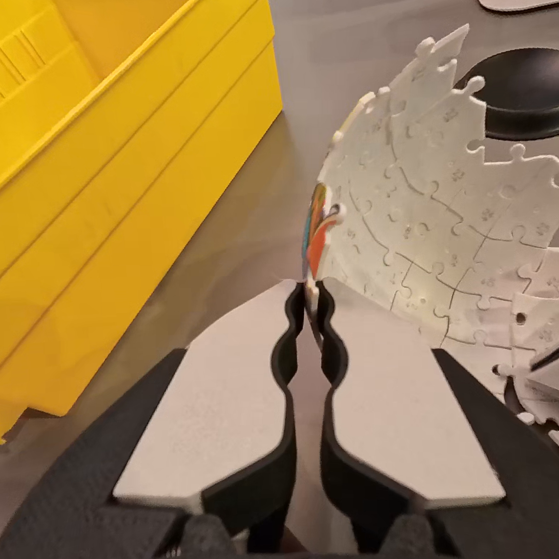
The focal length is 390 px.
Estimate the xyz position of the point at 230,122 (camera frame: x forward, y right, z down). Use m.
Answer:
(0.263, -0.028, -0.097)

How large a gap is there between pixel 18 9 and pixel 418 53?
337mm

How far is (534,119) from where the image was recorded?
0.23 meters

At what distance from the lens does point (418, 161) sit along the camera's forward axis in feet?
0.49

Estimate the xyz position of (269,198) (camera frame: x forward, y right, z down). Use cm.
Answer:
(26.4, -0.4, -5.0)

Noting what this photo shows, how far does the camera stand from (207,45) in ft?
0.74

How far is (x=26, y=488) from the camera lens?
0.19 m

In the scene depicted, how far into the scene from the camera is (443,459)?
6.4 cm

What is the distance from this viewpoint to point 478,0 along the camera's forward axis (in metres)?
0.34

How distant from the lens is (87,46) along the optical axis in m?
0.37

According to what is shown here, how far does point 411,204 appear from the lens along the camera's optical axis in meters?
0.15
